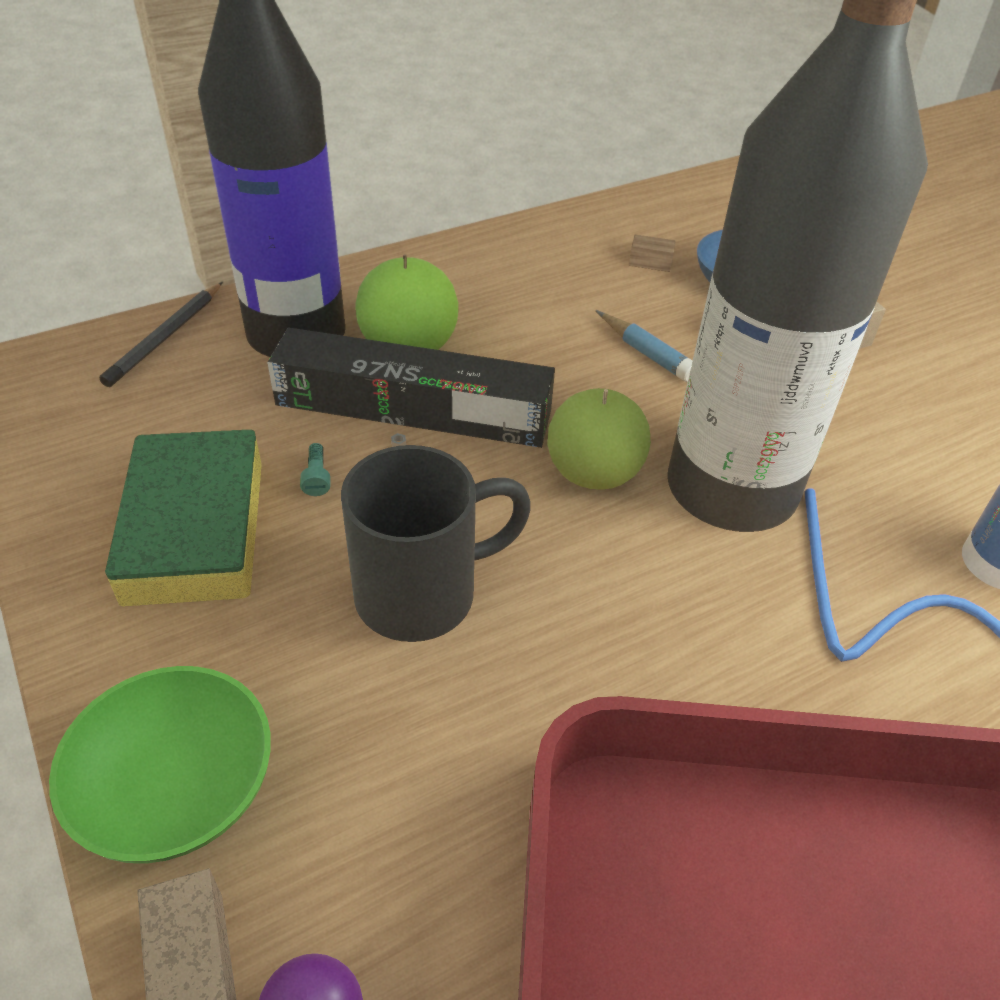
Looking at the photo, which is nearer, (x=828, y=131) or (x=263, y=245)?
(x=828, y=131)

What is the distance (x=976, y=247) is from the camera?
847 millimetres

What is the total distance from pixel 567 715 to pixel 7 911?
980mm

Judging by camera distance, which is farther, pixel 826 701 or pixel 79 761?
pixel 826 701

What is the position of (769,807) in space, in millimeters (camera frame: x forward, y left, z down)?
(469, -134, 153)

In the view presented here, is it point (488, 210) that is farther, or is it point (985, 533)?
point (488, 210)

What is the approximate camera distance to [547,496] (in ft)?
2.019

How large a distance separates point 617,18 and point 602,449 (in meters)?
3.029

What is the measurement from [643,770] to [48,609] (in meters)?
0.345

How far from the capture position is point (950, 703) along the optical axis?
0.517m

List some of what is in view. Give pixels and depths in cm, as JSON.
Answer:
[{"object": "mug", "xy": [424, 567], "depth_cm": 48.7}, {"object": "sponge", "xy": [187, 519], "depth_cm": 55.0}]

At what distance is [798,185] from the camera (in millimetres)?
437

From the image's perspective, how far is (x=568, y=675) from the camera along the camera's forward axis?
1.710 ft

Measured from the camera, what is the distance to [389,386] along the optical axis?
633 millimetres

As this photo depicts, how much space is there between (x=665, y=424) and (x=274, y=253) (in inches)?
11.57

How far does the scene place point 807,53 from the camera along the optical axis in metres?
2.993

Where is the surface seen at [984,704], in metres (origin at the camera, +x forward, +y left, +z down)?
(0.518, -0.266, 0.112)

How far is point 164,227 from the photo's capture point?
2157 mm
